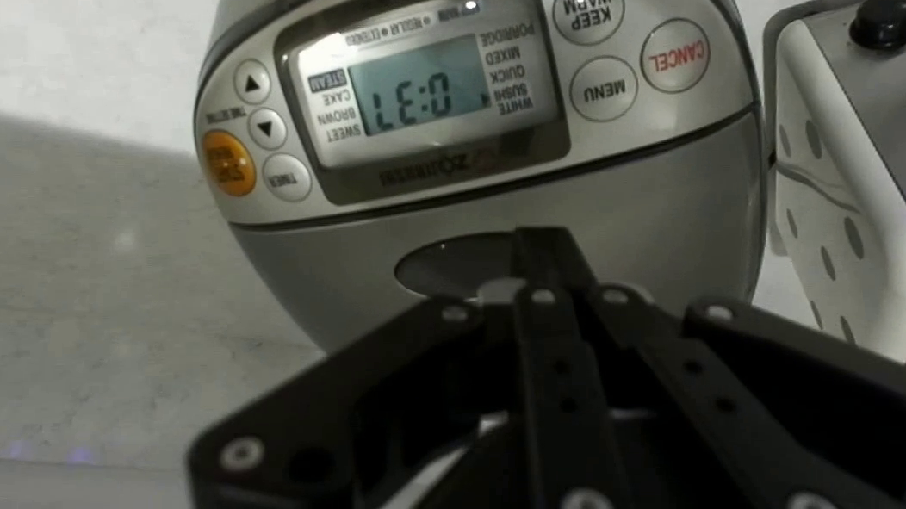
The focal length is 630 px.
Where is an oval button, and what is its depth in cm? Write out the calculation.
Pixel: (231, 165)
Edges: (213, 131), (245, 195)
Apparent size = √((245 - 213)² + (195 - 131)²) = 72 px
Real size ≈ 2.5 cm
Distance from the camera = focal length · real size / apparent size = 630 · 2.5 / 72 = 21.9 cm
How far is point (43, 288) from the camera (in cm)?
65.9
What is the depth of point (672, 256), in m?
0.234
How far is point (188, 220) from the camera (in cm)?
55.6
